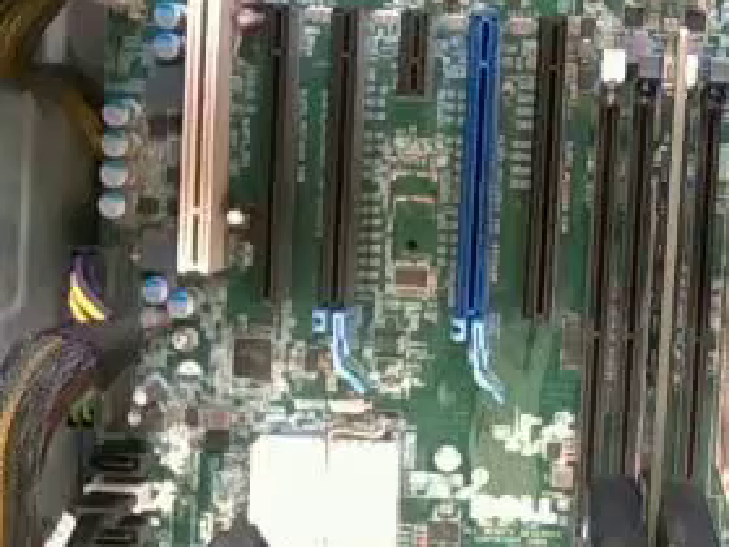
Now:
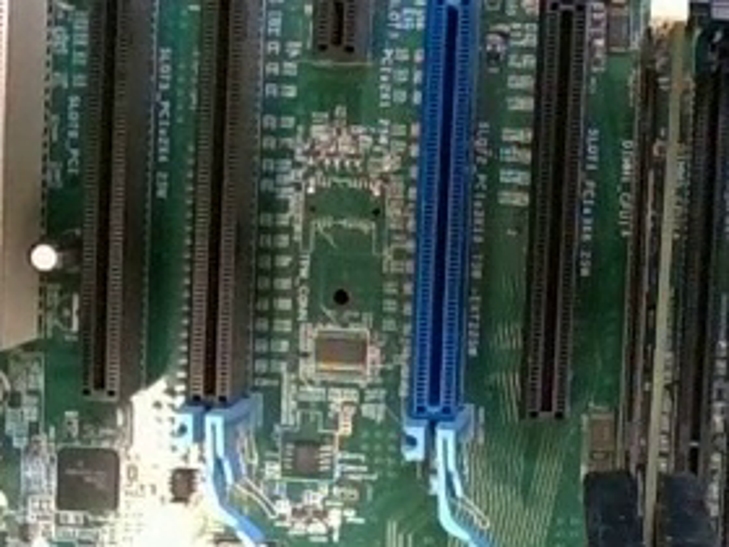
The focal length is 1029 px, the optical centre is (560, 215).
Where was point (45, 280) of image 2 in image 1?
[229, 232]
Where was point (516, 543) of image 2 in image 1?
[521, 398]
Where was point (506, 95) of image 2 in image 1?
[515, 119]
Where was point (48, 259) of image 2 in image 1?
[237, 218]
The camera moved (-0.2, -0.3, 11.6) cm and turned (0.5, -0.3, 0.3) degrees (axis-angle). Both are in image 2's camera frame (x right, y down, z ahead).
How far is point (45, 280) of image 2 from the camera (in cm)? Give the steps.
Same point in image 1: (229, 232)
Lens distortion: small
With the camera's turn undone = (229, 232) rotated by (-0.5, 0.3, -0.3) degrees = (235, 243)
Disparity in x = 235 − 45 = 190 px
Pixels from centre = 235 − 560 = -325 px
Depth = (focal length × move right − pixels from centre × move ahead) ÷ disparity = (1029 × (-0.2) − (-325) × 11.6) ÷ 190 = (-205.8 − (-3770)) ÷ 190 = 3564.2 ÷ 190 = 18.8 cm
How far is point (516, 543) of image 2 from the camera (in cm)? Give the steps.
Same point in image 1: (521, 398)
Lens distortion: small
With the camera's turn undone = (521, 398) rotated by (-0.5, 0.3, -0.3) degrees = (527, 407)
Disparity in y = 407 − 543 = -136 px
Pixels from centre = 407 − 215 = 192 px
Depth = (focal length × move down − pixels from centre × move ahead) ÷ disparity = (1029 × (-0.3) − 192 × 11.6) ÷ (-136) = (-308.7 − 2227.2) ÷ (-136) = -2535.9 ÷ (-136) = 18.6 cm
